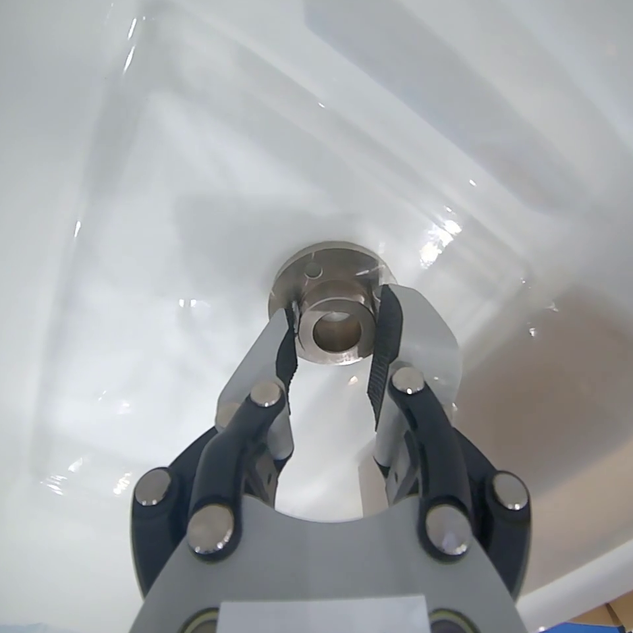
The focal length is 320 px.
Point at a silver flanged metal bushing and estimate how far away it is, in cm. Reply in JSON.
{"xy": [331, 282], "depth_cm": 12.2}
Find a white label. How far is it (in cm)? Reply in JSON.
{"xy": [372, 620], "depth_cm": 4.4}
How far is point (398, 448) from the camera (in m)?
0.083
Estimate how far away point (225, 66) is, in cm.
10.2
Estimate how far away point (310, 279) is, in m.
0.123
